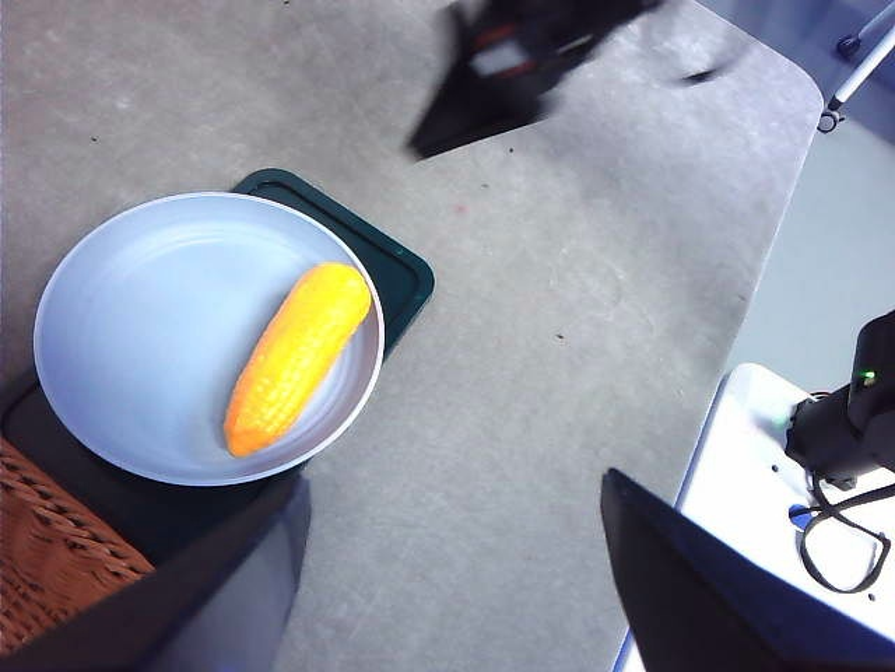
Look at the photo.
**Suppose the corn gets flicked horizontally so it leaves the picture as soon as possible. Does it go left or right?**
Left.

**Is the corn farther from the left or right edge of the photo?**
Right.

**Facing the same way as the lens, would the basket @ <66, 560> be off to your right or left?**
Left.

